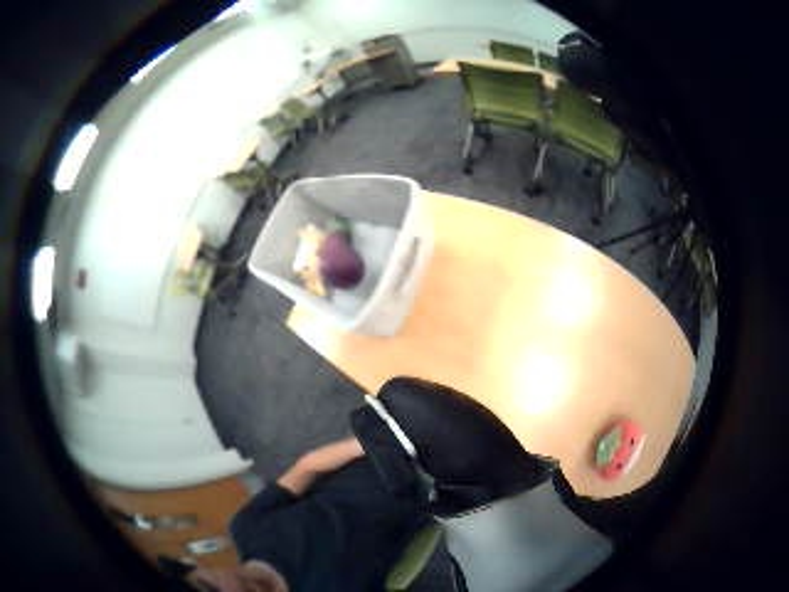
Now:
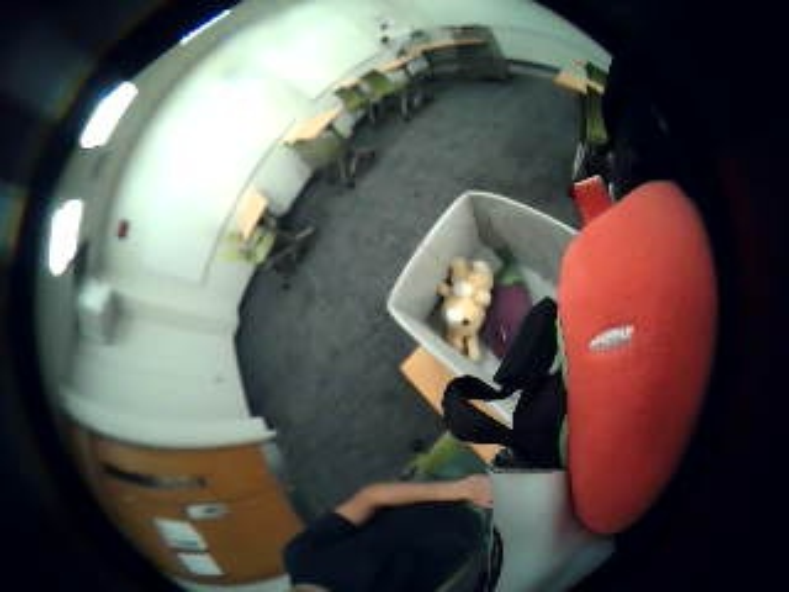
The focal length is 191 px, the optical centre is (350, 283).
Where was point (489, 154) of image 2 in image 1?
[396, 154]
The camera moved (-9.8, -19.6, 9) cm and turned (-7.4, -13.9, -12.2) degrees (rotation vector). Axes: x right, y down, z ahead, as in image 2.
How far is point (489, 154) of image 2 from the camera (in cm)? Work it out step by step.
In image 1: (396, 154)
Lens distortion: too large to triangulate
Estimated depth ≈ 121.4 cm
